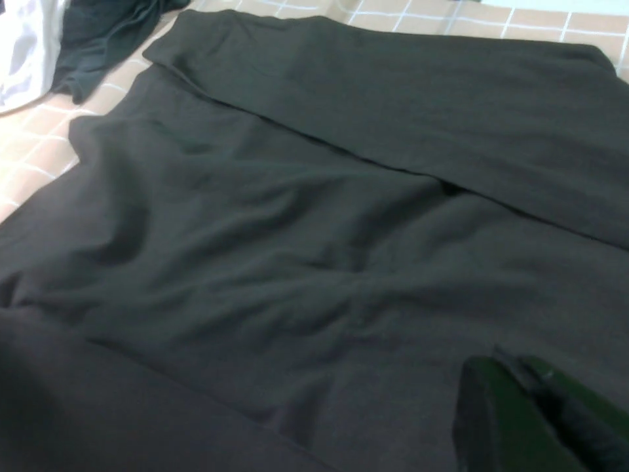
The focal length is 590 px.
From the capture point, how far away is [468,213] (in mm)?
423

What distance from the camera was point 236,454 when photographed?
350mm

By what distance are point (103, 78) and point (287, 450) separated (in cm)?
43.9

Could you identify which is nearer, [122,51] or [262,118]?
[262,118]

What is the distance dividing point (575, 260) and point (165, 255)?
0.934ft

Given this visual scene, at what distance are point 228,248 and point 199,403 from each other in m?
0.117

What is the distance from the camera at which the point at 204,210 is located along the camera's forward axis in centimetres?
46.4

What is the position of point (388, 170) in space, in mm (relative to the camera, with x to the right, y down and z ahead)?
(56, -50, 458)

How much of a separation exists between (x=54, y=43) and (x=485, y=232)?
1.562 ft

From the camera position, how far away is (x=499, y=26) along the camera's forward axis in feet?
1.774

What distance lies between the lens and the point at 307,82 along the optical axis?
53.5 cm

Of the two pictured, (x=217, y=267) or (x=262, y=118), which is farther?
(x=262, y=118)

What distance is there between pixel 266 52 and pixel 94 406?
0.361 meters

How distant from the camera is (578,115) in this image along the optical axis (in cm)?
45.8

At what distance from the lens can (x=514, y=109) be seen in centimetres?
47.4

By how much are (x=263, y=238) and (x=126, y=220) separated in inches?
4.60

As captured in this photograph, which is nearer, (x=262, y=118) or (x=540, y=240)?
(x=540, y=240)

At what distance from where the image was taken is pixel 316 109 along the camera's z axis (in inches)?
20.14

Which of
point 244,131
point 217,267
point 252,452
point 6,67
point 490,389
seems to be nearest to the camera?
point 490,389

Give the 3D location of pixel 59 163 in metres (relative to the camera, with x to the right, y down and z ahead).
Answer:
(-0.236, -0.067, 0.543)

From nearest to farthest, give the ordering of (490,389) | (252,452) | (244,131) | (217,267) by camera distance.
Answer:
1. (490,389)
2. (252,452)
3. (217,267)
4. (244,131)

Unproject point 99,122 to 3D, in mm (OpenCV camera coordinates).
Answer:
(-199, -106, 546)

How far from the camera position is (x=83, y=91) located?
591 mm
